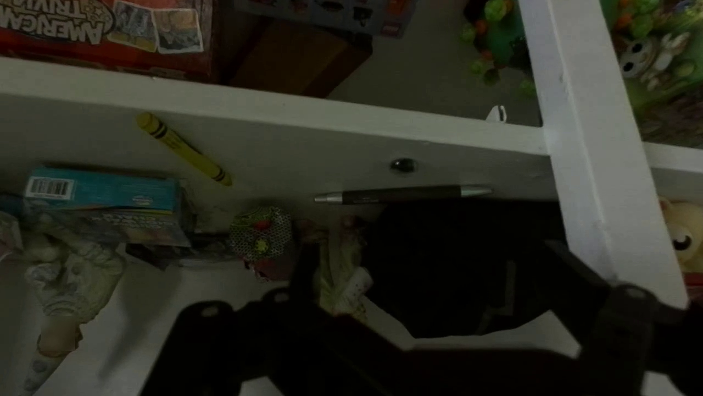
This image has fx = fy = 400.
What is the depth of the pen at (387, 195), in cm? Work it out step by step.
Physical span ≈ 13.5 cm
Endpoints: (314, 200), (492, 189)
Span in the image = √((492 - 314)² + (200 - 189)²) = 178 px
Distance = focal length × physical span / span in the image = 400 × 13.5 / 178 = 30.3 cm
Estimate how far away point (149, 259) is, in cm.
44.4
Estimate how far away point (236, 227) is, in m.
0.307
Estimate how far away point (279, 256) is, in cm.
31.8
